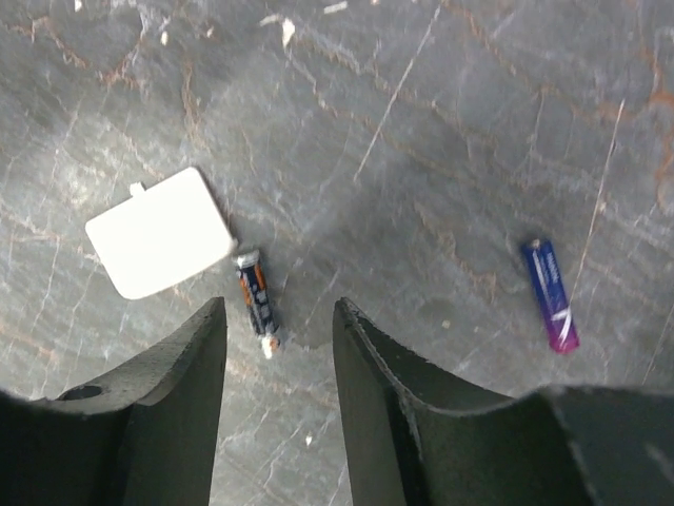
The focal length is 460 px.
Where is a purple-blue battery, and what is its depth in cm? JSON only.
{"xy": [538, 252], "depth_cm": 15.9}
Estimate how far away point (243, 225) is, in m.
0.171
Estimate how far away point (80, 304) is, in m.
0.183
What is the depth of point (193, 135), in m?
0.163
